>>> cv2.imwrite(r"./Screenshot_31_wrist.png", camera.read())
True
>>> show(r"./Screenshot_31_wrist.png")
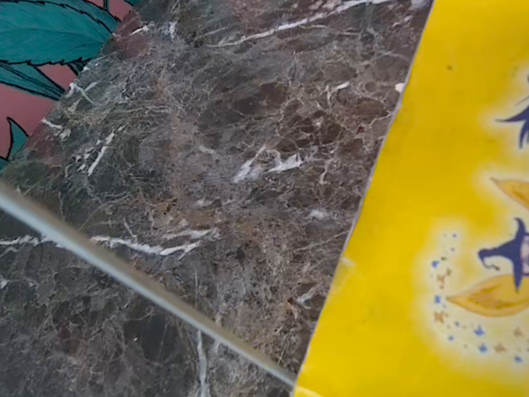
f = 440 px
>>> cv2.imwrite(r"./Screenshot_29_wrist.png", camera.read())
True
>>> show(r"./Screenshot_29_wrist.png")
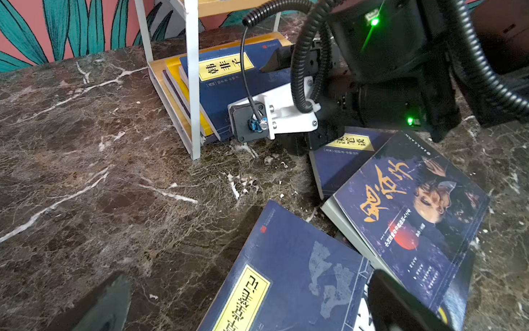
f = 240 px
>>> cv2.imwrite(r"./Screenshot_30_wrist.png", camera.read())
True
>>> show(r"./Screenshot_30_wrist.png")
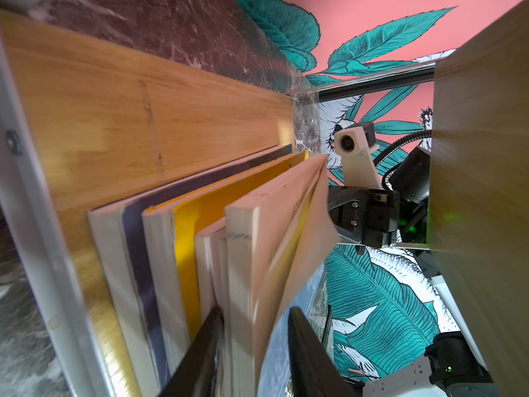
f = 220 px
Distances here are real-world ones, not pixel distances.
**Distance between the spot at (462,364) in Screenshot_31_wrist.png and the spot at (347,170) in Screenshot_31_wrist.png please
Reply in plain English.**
Approximately 14.1 cm.

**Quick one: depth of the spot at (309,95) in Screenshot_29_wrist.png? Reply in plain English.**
Somewhere near 24.5 cm.

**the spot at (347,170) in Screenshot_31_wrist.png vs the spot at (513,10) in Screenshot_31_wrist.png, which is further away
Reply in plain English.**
The spot at (347,170) in Screenshot_31_wrist.png is further away.

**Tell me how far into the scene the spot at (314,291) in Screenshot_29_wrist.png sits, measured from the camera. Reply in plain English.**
Its depth is about 26.8 cm.

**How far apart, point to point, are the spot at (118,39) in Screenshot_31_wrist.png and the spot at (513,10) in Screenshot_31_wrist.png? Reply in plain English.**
Roughly 41.8 cm in a straight line.

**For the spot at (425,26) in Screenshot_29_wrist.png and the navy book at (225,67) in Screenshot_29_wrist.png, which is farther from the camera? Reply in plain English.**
The navy book at (225,67) in Screenshot_29_wrist.png sits farther back.

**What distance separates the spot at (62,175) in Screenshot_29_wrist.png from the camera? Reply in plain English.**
Somewhere near 31.2 cm.

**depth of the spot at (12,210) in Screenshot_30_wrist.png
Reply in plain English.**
The depth is 8.5 cm.

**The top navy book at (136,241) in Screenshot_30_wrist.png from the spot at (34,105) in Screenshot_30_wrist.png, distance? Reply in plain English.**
About 5.2 cm apart.

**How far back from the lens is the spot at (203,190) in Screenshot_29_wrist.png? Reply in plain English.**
It's 33.5 cm away.

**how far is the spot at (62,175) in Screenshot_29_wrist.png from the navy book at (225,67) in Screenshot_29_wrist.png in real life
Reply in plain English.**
Roughly 26.5 cm in a straight line.

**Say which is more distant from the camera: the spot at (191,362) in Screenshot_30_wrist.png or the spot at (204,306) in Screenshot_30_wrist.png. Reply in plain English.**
The spot at (204,306) in Screenshot_30_wrist.png is the farther one.

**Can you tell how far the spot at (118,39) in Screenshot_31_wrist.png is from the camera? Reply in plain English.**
46.5 cm, roughly.

